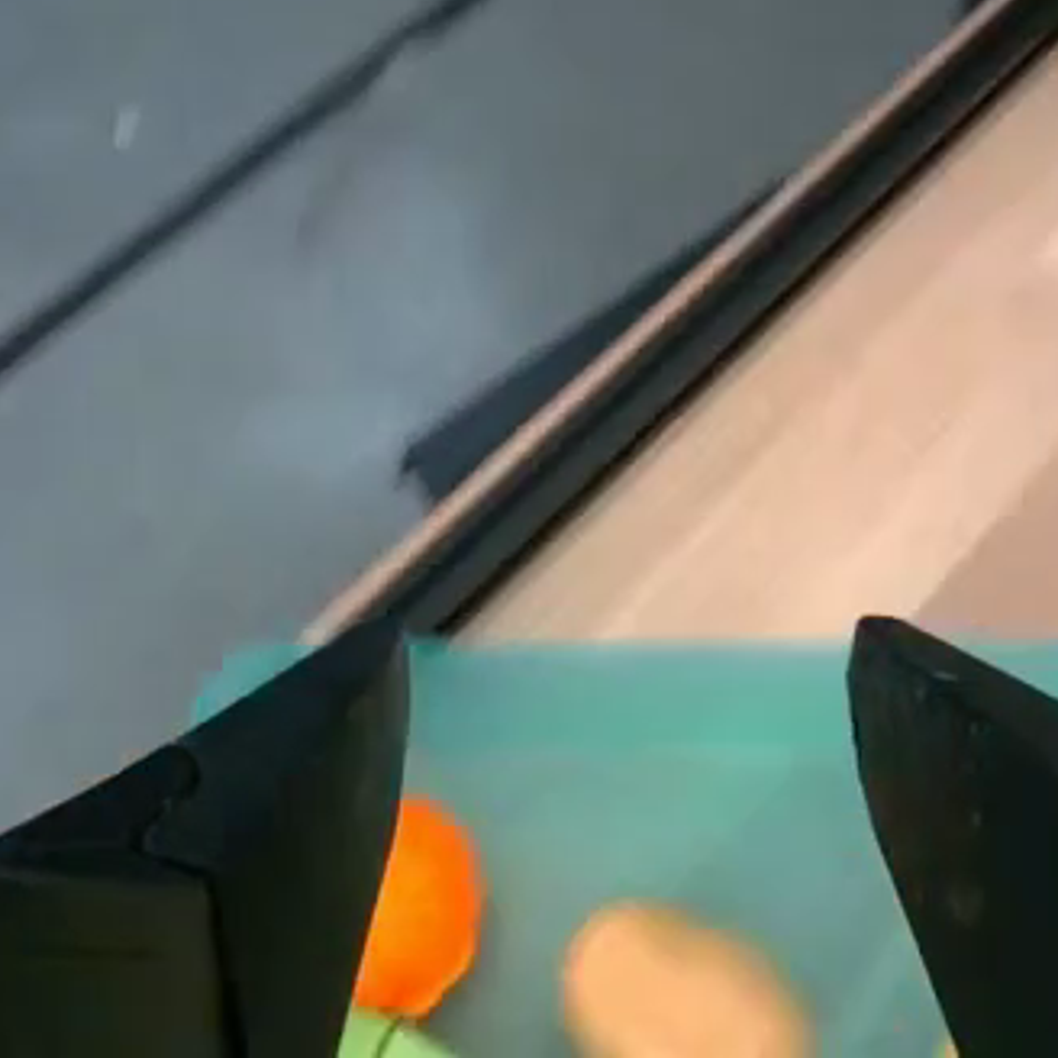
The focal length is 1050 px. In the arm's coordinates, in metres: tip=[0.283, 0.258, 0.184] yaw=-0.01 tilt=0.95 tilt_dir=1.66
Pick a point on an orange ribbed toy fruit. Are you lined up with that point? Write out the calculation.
Orange ribbed toy fruit: pixel (427, 908)
Going straight down, the gripper lands at: (685, 927)
Error right in the picture ≈ -0.061 m
Error up in the picture ≈ 0.010 m
Picture right, in the arm's axes = (cos(yaw), sin(yaw)) = (cos(-0.01), sin(-0.01)) = (1.000, -0.010)
Picture up, in the arm's axes = (-sin(yaw), cos(yaw)) = (0.010, 1.000)
Move = error right × picture right + error up × picture up = -0.061 × (1.000, -0.010) + 0.010 × (0.010, 1.000) = (-0.061, 0.011) m
Target = tip + move = (0.283, 0.258) + (-0.061, 0.011) = (0.222, 0.269) m
Distance to move = √((-0.061)² + 0.011²) = 0.062 m
Lined up (within 0.02 m)? 0.062 ≥ 0.02, so no
